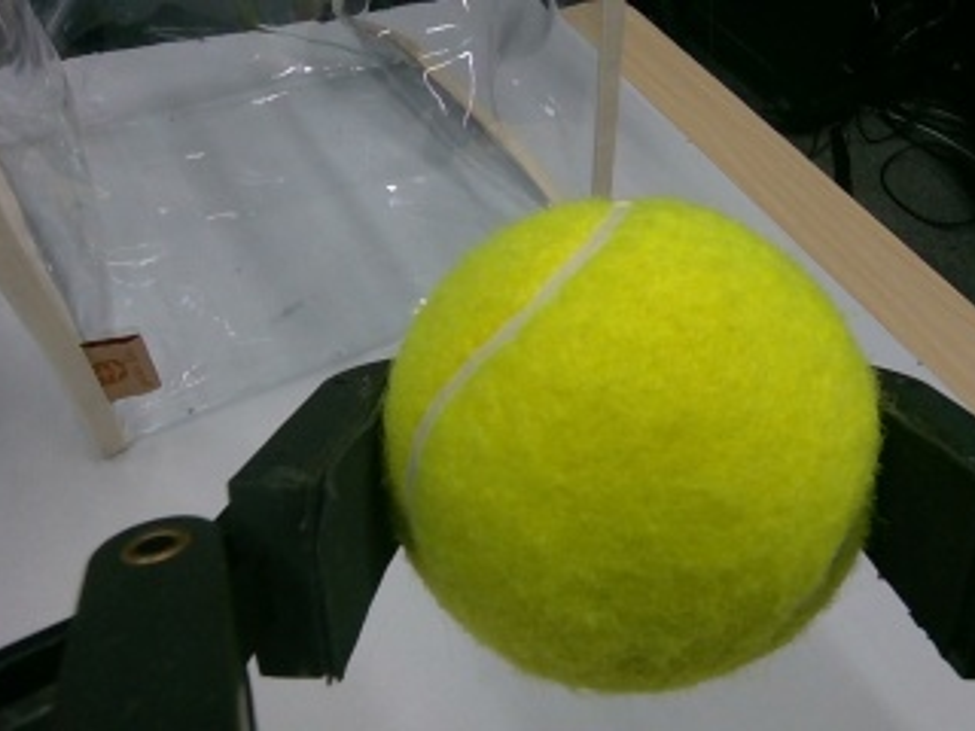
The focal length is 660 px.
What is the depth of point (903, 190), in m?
1.52
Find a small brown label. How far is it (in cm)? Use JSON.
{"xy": [126, 373], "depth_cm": 23.6}
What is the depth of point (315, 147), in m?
0.38
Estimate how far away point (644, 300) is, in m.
0.07
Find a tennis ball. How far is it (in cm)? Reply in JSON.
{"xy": [632, 400], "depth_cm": 6.7}
